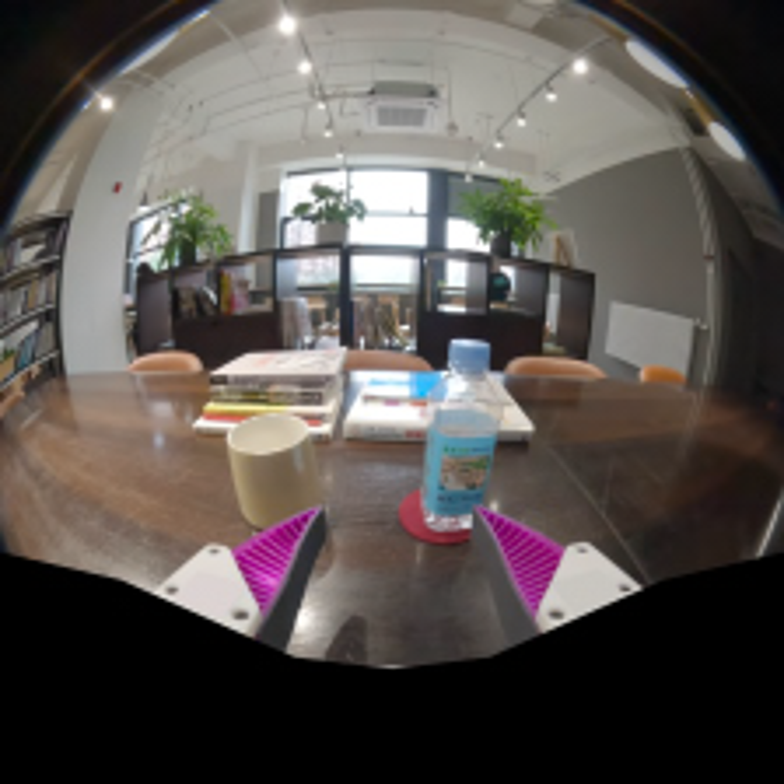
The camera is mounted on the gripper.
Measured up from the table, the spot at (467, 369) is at 15.7 centimeters.
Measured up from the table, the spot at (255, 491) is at 5.1 centimeters.
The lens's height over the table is 21.4 centimeters.
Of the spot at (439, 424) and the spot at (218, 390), the spot at (218, 390) is lower.
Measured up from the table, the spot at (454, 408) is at 12.7 centimeters.
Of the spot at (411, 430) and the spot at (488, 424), the spot at (411, 430) is lower.
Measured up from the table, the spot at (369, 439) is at 0.0 centimeters.
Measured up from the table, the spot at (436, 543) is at 0.0 centimeters.
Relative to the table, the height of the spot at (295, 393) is 5.2 centimeters.
